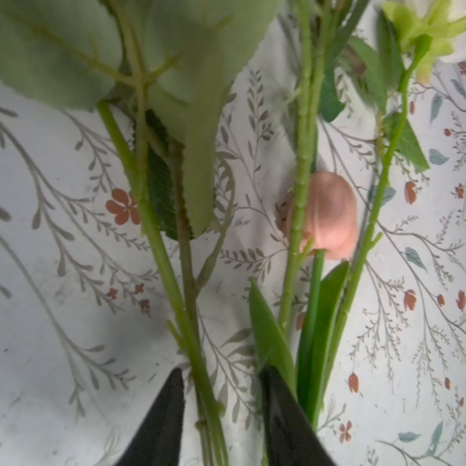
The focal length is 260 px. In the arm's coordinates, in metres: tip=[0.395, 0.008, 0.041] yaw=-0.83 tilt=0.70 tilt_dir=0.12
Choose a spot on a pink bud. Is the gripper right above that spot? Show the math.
Pink bud: pixel (329, 214)
Spot straight below the gripper: (199, 364)
Gap right in the image ≈ 0.051 m
Gap up in the image ≈ 0.060 m
Image right, in the arm's axes = (cos(yaw), sin(yaw)) = (cos(-0.83), sin(-0.83)) = (0.675, -0.738)
Image up, in the arm's axes = (-sin(yaw), cos(yaw)) = (0.738, 0.675)
Move = gap right · image right + gap up · image up = 0.051 · (0.675, -0.738) + 0.060 · (0.738, 0.675) = (0.079, 0.003) m
Target = tip + move = (0.395, 0.008) + (0.079, 0.003) = (0.474, 0.011) m
Length of the move = √(0.079² + 0.003²) = 0.079 m
Lined up (within 0.02 m)? 0.079 ≥ 0.02, so no
